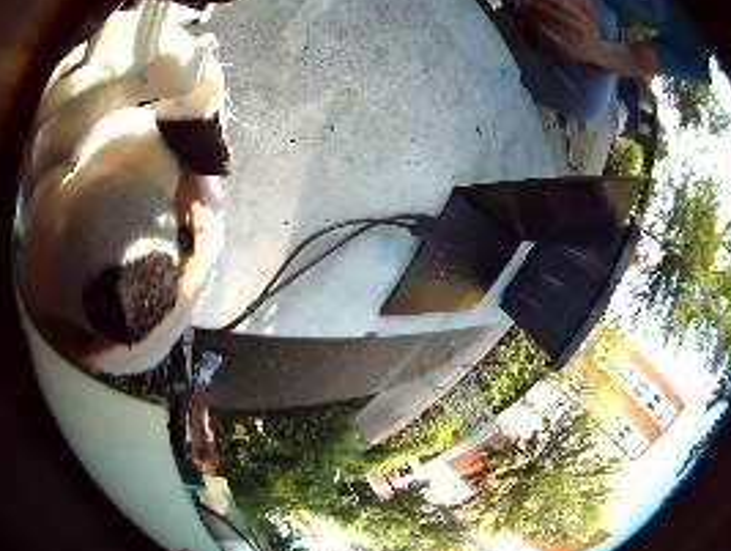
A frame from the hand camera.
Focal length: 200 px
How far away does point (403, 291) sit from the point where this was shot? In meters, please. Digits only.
0.34

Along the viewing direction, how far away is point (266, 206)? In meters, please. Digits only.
0.19

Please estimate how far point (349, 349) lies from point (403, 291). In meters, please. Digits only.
1.14

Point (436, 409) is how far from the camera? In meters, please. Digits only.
4.27

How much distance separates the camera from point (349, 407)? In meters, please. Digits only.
2.12

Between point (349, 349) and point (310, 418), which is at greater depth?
point (310, 418)

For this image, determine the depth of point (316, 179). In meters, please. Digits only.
0.19

